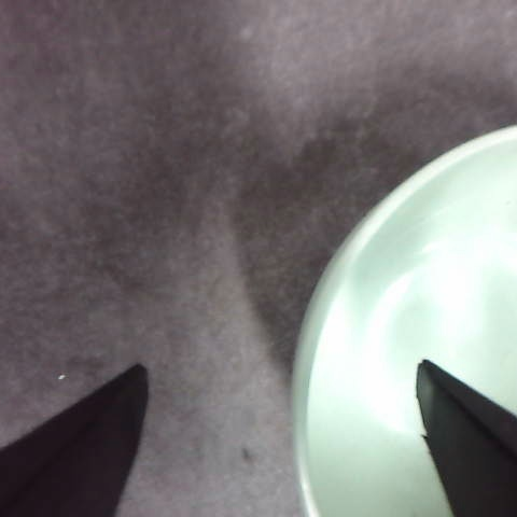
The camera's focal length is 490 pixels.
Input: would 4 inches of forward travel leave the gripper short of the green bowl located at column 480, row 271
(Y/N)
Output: N.
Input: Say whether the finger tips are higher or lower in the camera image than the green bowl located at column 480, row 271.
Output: Lower.
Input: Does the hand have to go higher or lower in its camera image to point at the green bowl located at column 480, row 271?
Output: Up.
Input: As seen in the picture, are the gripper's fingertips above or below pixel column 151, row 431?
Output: Above.
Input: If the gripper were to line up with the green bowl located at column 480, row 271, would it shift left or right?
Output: Right.
